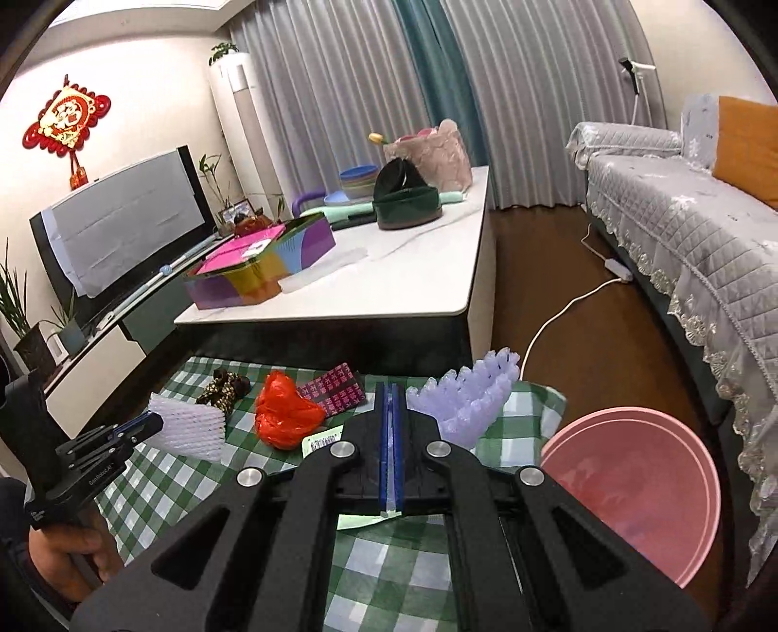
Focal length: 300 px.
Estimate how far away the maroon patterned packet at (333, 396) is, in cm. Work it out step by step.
Real size ≈ 5.2 cm
Edges: (322, 375), (342, 412)
Apparent size = sqrt((342 - 322)^2 + (412 - 375)^2) = 42 px
Distance = focal length * real size / apparent size = 300 * 5.2 / 42 = 37.1 cm
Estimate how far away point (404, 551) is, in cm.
19.3
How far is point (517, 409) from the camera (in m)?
0.282
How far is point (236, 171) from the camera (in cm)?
180.5
